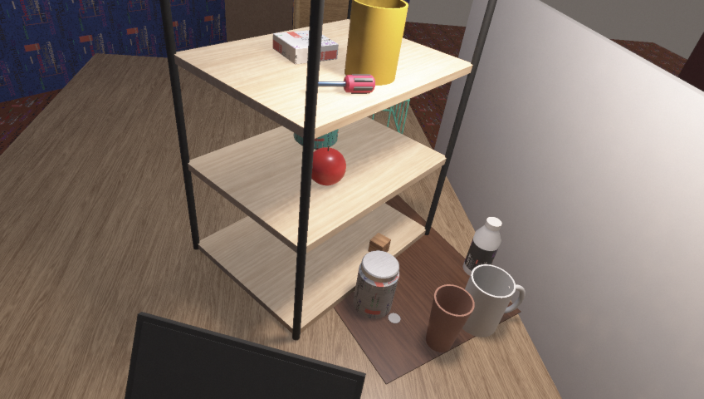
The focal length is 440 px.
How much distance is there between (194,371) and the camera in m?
0.57

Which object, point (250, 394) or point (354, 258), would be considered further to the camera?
point (354, 258)

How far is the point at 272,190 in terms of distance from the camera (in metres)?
0.75

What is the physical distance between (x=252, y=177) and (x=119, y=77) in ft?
3.42

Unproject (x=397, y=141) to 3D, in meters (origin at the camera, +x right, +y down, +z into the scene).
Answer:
(0.096, -0.123, 0.942)

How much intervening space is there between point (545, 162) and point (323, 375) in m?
0.97

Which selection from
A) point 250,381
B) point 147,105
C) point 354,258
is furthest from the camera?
point 147,105

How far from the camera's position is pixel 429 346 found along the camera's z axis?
2.585 feet

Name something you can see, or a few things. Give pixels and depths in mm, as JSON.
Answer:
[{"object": "jar", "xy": [376, 284], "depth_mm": 766}, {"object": "cup", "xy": [446, 322], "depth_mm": 724}, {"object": "mug", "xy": [489, 303], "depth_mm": 766}, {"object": "screwdriver", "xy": [354, 84], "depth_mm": 616}]

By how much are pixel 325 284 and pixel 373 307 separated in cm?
11.1

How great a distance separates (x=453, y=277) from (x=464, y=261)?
4.8 centimetres

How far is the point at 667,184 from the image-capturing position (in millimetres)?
862

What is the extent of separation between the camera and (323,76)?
67.0 centimetres

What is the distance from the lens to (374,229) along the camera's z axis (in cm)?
100.9

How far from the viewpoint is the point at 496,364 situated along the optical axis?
2.559 ft

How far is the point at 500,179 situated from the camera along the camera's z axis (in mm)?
1506

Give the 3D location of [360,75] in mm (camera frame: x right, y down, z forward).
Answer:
(12, -175, 624)

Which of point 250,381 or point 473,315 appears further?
point 473,315
